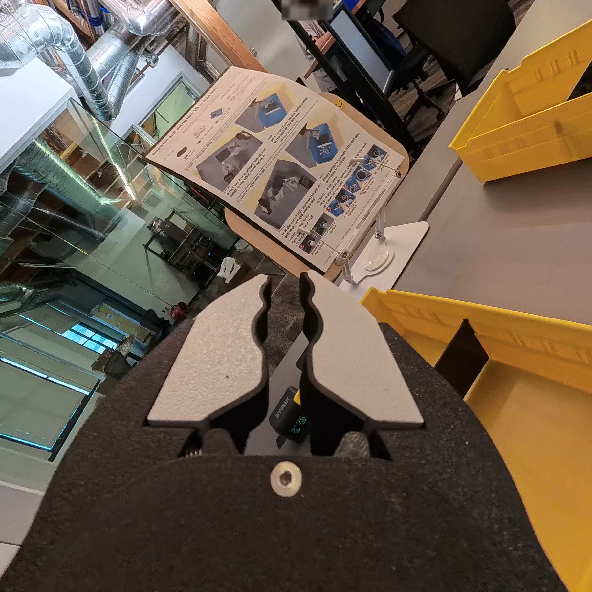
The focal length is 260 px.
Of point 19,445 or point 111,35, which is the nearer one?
point 111,35

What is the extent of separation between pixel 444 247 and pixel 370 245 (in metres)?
0.211

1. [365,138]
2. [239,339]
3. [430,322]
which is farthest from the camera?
[365,138]

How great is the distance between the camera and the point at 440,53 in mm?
1122

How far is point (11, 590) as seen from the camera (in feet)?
0.129

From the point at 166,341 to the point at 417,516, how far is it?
0.076m

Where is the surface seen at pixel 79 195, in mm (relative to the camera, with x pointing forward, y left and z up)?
(4346, 3642, 1692)

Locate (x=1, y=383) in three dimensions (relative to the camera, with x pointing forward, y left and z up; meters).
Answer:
(3.536, 4.040, -1.190)

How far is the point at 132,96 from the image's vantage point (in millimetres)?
3229

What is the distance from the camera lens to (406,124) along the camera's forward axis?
282.8 cm

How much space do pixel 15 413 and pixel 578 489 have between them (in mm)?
5018

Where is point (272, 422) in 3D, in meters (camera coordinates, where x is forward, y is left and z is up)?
(0.464, 0.042, -0.220)

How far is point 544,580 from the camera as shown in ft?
0.142

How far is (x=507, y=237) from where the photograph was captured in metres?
0.418

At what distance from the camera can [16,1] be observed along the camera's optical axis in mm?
1718

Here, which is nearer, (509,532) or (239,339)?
(509,532)

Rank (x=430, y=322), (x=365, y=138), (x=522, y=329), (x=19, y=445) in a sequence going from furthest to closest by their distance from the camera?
(x=19, y=445) > (x=365, y=138) > (x=430, y=322) > (x=522, y=329)

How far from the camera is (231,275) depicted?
11.537ft

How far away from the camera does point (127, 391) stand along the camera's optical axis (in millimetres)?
68

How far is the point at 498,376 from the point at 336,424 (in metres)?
0.339

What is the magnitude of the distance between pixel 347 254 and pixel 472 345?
23.2 centimetres

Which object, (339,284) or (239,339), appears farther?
(339,284)

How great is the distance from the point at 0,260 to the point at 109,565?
20.140 feet
